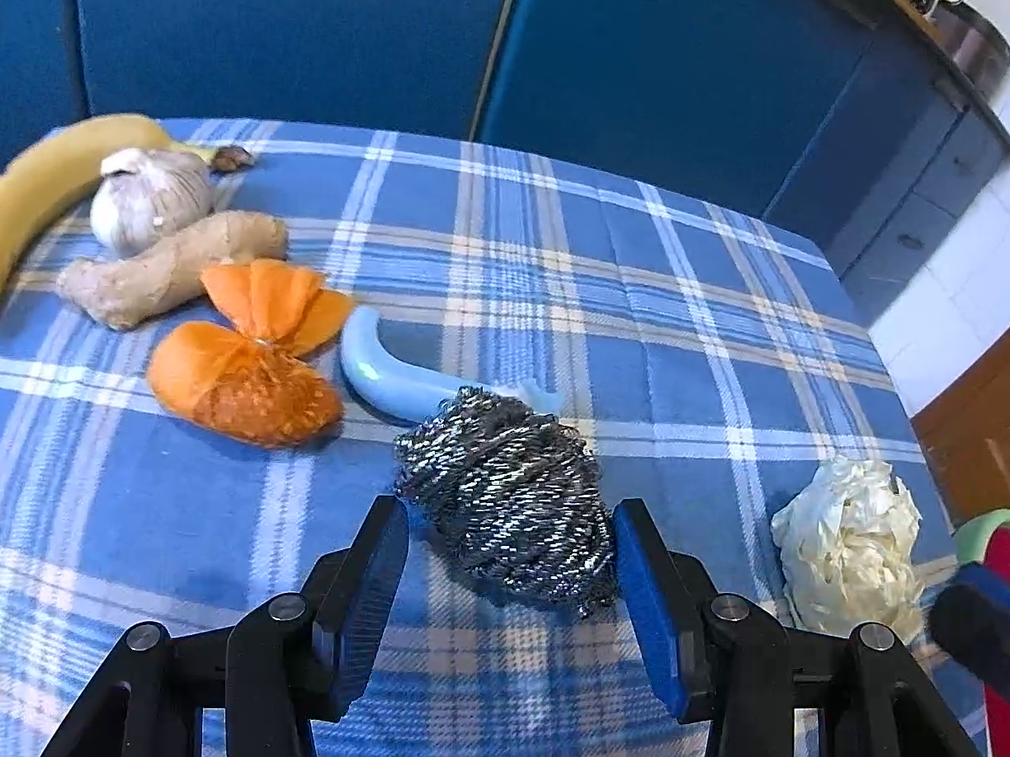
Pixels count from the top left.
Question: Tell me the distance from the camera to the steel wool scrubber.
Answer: 10.9 cm

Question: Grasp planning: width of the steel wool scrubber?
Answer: 4.2 cm

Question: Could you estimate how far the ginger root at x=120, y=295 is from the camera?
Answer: 13.4 cm

